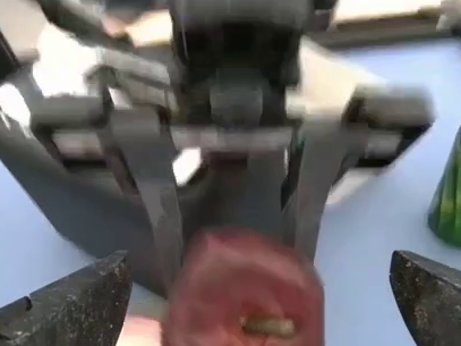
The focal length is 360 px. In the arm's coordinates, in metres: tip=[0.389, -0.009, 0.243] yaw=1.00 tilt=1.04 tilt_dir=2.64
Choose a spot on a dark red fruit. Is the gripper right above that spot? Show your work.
Dark red fruit: at (244, 320)
Where the gripper would land: (261, 280)
Gap right in the picture ≈ -0.007 m
Gap up in the picture ≈ -0.010 m
Picture right, in the arm's axes = (cos(yaw), sin(yaw)) = (cos(1.00), sin(1.00)) = (0.540, 0.841)
Picture up, in the arm's axes = (-sin(yaw), cos(yaw)) = (-0.841, 0.540)
Move = gap right * picture right + gap up * picture up = -0.007 * (0.540, 0.841) + (-0.010) * (-0.841, 0.540) = (0.005, -0.011) m
Goal = tip + move = (0.389, -0.009) + (0.005, -0.011) = (0.394, -0.020) m
Distance to move = sqrt(0.005^2 + (-0.011)^2) = 0.012 m
Lined up (within 0.02 m)? 0.012 < 0.02, so yes
